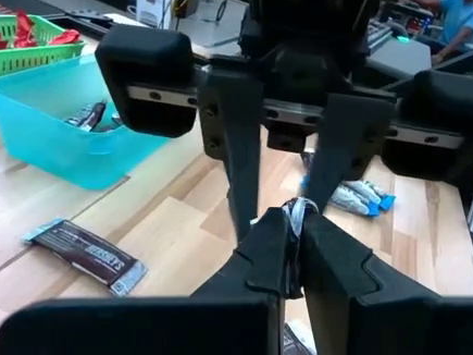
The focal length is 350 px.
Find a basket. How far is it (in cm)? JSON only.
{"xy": [38, 95], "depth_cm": 35.4}
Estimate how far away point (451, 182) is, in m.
0.526
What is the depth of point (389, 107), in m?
0.150
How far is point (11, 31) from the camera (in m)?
0.461
